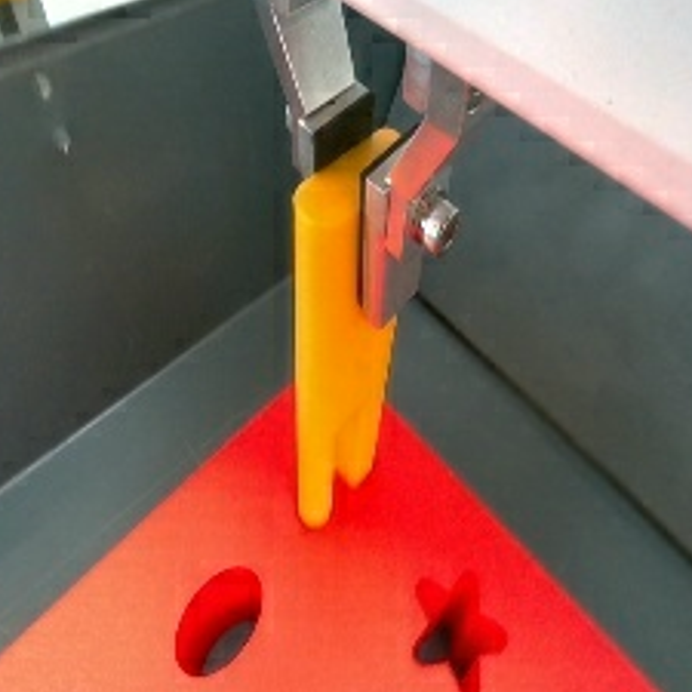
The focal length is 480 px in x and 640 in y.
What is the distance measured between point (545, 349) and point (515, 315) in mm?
25

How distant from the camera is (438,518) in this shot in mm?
212

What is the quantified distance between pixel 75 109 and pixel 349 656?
0.228 metres

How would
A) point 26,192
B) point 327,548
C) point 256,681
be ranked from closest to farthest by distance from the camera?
point 256,681 → point 327,548 → point 26,192

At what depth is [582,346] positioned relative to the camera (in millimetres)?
293

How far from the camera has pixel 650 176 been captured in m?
0.064

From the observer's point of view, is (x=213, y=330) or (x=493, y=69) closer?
(x=493, y=69)

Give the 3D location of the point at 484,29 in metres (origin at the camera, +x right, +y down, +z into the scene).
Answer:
(0.021, -0.035, 0.072)

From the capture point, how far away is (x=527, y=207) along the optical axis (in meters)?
0.314

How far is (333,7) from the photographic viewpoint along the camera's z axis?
0.120 metres

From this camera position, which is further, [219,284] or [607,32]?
[219,284]

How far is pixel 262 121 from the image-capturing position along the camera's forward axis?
303 millimetres

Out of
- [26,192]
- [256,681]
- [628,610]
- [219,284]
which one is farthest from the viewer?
[219,284]

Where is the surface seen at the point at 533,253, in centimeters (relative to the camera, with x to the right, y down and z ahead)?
(12.0, -4.4, 31.1)

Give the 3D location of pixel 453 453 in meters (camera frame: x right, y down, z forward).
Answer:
(0.065, 0.049, 0.290)

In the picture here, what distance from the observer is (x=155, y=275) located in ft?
0.940

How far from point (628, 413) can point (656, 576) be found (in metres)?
0.068

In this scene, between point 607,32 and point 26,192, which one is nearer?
point 607,32

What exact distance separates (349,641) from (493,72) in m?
0.164

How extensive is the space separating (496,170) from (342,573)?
0.229 meters

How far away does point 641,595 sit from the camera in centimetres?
25.3

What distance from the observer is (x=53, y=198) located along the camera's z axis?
0.779ft

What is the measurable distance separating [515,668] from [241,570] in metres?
0.113
